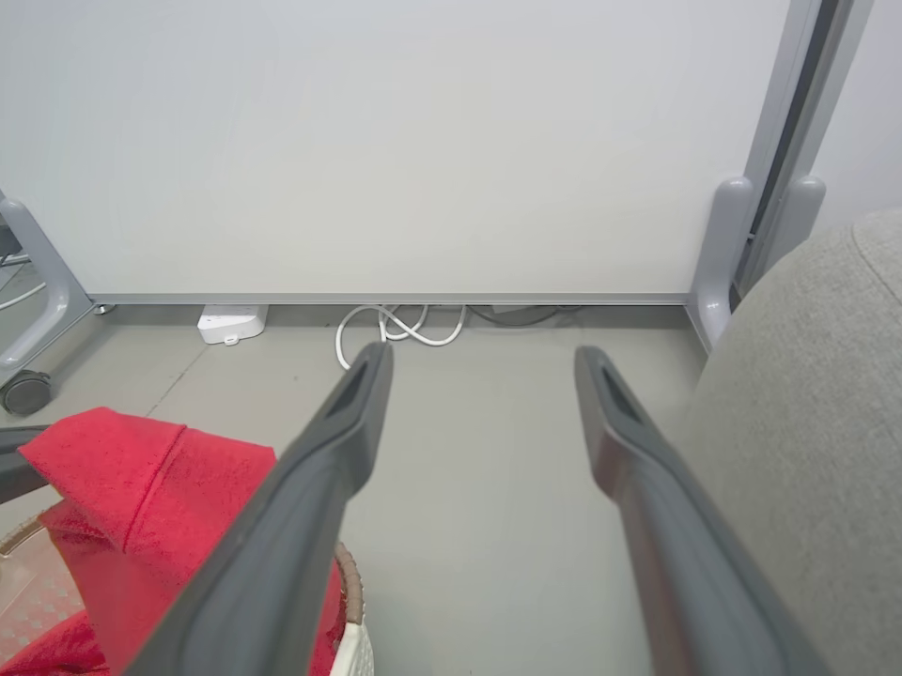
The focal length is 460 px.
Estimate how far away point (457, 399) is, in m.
0.613
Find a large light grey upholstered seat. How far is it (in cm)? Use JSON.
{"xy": [886, 435], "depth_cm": 17.5}
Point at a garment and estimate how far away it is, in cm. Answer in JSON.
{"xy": [155, 480], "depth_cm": 20.0}
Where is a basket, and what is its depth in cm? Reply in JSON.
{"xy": [29, 599], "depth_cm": 33.3}
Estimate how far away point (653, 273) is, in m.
0.613
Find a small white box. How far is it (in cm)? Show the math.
Location: (230, 322)
Edge pixels: (198, 324), (263, 325)
Size in the image = sqrt((263 - 198)^2 + (325 - 324)^2) = 65 px
Real size: about 9.8 cm
Distance from the camera = focal length * real size / size in the image = 460 * 9.8 / 65 = 69.4 cm
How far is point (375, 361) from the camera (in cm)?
9.7
